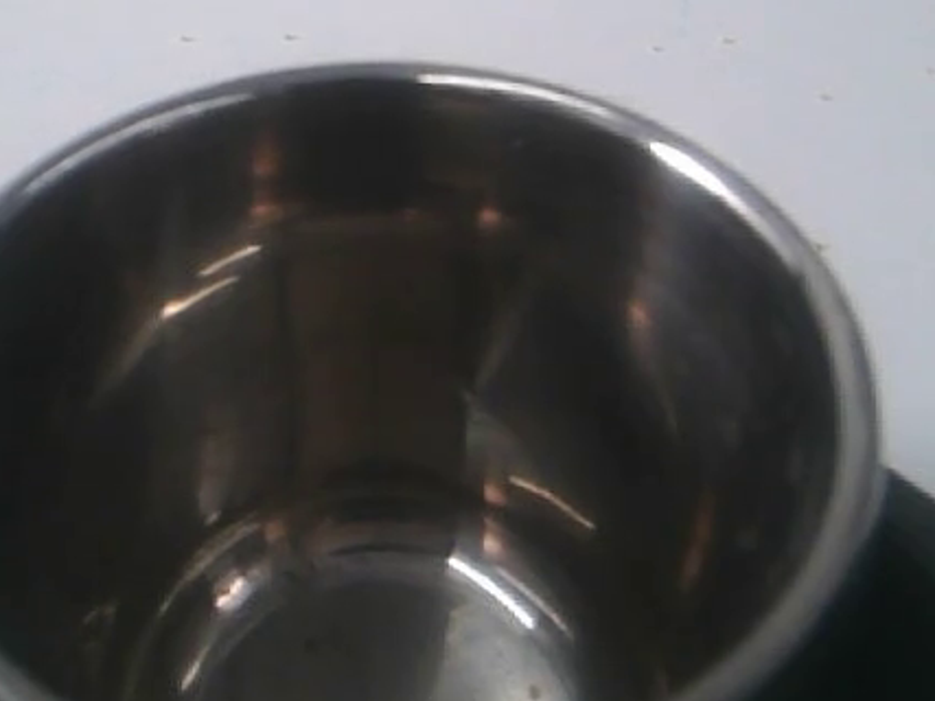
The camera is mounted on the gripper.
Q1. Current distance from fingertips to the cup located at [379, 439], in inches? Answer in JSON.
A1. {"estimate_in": 0.4}

